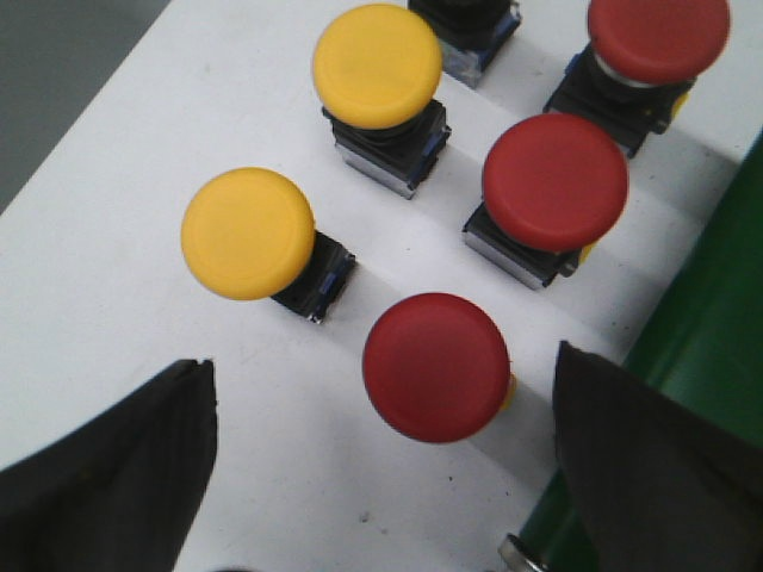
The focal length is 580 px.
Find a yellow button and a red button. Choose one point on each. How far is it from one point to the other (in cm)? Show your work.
Yellow button: at (377, 60), depth ≈ 16.8 cm
Red button: at (435, 356), depth ≈ 15.0 cm
Offset in the image plane ≈ 8.3 cm
Depth offset = 16.8 − 15.0 = 1.8 cm
Distance = √(offset in the image plane² + depth offset²) = √(8.3² + 1.8²) = 8.5 cm
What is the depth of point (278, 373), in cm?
22.8
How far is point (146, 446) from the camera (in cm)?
8.4
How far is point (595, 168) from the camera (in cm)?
15.4
